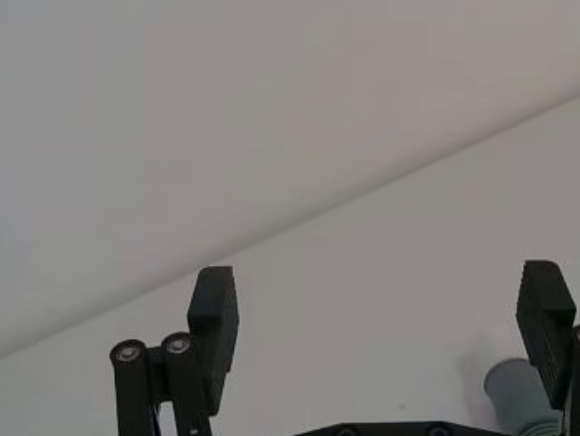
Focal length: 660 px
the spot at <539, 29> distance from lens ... 474 mm
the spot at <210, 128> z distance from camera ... 424 mm
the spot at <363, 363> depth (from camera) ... 343 mm
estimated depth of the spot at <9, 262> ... 412 mm
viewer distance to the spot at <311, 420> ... 321 mm
